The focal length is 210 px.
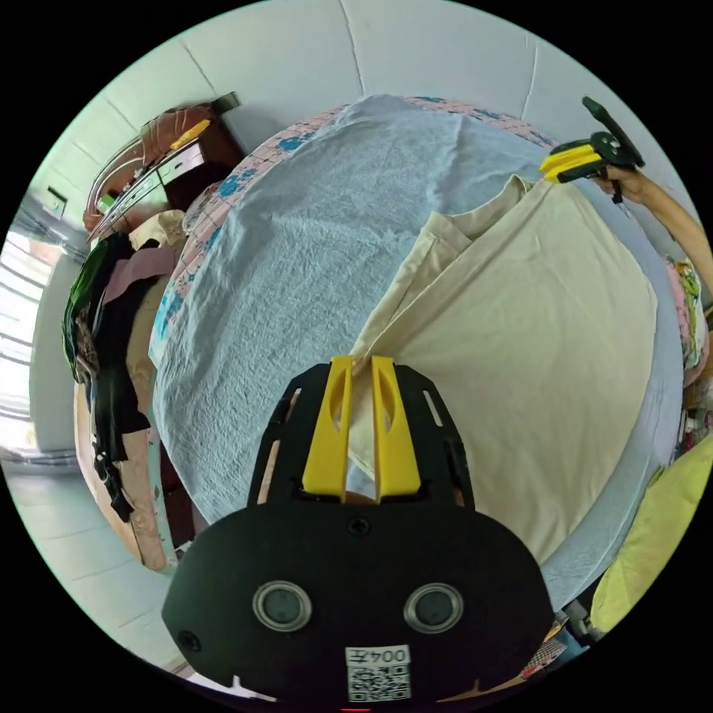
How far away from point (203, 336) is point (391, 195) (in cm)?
38.6

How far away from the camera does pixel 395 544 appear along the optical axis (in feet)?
0.136

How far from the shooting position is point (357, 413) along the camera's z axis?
23.4 cm

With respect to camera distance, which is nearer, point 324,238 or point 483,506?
point 483,506

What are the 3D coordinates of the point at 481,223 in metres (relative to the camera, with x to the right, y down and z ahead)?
(0.188, -0.212, 0.244)

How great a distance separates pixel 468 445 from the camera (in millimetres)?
212

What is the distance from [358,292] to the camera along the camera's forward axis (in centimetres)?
26.6

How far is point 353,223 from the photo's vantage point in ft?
0.924

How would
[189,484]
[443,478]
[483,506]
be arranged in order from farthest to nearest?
[189,484] → [483,506] → [443,478]

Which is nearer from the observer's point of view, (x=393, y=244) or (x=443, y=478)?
(x=443, y=478)

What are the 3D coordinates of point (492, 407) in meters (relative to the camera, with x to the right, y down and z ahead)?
(0.158, 0.052, 0.215)

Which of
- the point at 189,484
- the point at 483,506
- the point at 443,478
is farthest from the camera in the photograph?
the point at 189,484

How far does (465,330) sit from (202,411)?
0.392 meters

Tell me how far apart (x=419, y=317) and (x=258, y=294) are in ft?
0.766

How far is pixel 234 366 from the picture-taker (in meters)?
0.274

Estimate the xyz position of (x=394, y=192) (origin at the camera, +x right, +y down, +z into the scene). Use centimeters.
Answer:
(6.2, -29.1, 28.5)

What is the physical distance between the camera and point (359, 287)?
0.876 ft

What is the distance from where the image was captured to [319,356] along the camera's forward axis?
25.9cm

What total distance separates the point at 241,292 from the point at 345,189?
0.840ft

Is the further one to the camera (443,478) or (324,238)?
(324,238)

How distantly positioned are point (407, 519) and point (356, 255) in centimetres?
29.9

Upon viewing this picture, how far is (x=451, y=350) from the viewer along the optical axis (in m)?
0.232

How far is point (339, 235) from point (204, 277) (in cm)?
23.7
